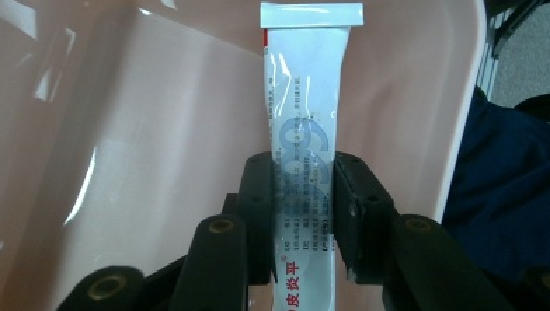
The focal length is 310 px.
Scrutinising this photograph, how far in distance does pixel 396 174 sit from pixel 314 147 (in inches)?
1.73

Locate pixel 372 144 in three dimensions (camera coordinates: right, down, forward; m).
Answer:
(0.045, -0.005, 0.141)

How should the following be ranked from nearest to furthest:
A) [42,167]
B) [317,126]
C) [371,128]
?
[317,126]
[371,128]
[42,167]

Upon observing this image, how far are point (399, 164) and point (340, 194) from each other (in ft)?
0.140

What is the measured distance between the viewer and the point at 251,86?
0.669ft

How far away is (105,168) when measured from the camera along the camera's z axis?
0.178m

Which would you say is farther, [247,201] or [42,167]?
[42,167]

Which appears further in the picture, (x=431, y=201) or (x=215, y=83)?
(x=215, y=83)

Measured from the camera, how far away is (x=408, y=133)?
11.8 centimetres

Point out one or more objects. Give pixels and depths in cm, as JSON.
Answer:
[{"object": "ointment tube", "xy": [306, 116], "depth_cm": 9.4}]

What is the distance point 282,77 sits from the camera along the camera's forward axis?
0.093 metres

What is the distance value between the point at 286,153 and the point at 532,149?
33.9 centimetres

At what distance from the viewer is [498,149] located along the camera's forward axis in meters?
0.306

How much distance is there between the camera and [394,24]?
127 mm

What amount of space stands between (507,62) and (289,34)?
135.8 cm

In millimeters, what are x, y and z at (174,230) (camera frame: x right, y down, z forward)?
(-63, 47, 191)

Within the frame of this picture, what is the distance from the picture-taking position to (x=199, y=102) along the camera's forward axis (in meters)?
0.194

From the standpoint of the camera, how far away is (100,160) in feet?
0.580
